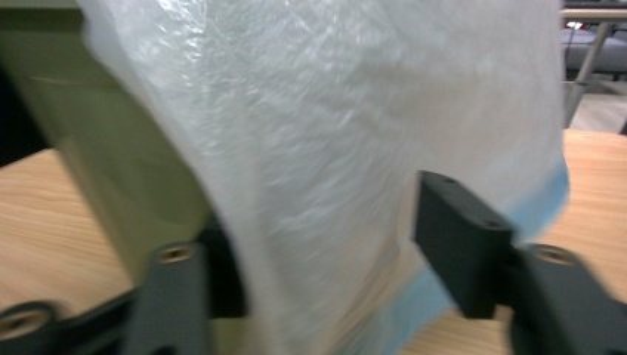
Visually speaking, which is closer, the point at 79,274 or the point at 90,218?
the point at 79,274

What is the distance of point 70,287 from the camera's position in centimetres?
23.9

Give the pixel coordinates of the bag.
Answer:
(333,111)

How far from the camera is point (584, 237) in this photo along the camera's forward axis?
284 millimetres

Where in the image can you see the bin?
[111,148]

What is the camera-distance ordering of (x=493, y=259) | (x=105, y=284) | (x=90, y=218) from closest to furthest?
(x=493, y=259) < (x=105, y=284) < (x=90, y=218)

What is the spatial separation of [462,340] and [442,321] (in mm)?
15

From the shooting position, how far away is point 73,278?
0.809ft

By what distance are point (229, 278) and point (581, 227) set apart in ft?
1.144

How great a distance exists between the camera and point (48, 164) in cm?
40.6

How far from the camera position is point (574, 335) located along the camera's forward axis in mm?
50

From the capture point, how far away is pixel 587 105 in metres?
2.455

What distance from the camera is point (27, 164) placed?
40.6cm

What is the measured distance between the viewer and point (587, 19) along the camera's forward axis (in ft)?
3.856

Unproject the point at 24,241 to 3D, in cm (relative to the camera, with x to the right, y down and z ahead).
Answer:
(-25.5, 5.7, 28.3)

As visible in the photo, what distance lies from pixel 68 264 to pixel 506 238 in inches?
12.28

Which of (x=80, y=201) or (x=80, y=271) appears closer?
(x=80, y=271)

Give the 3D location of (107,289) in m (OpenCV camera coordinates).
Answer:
(-0.153, 0.084, 0.238)

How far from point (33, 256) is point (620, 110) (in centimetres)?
330.5
